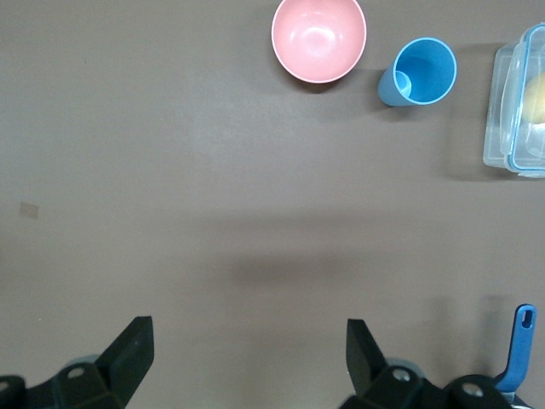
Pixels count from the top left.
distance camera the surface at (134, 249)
Approximately 0.557m
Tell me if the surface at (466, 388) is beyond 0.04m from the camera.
Yes
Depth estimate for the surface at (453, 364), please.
Approximately 0.599m
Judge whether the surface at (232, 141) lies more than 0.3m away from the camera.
Yes
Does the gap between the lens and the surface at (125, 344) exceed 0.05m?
Yes
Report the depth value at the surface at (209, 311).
Approximately 0.575m
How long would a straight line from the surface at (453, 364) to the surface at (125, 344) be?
Approximately 0.656m
